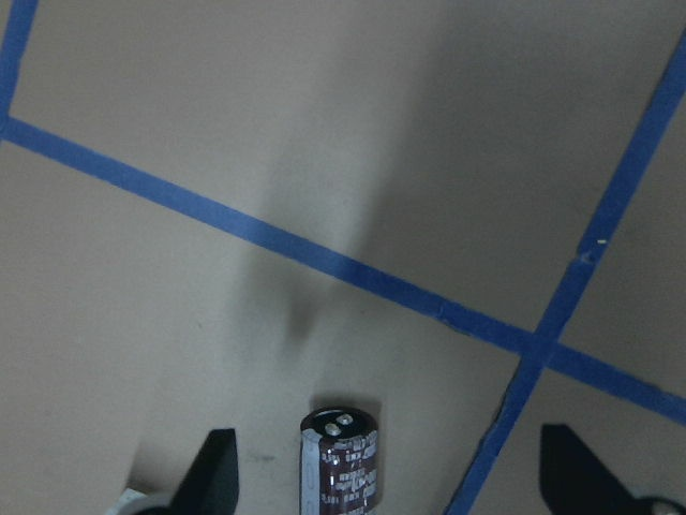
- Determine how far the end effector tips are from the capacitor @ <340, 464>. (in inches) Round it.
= 1
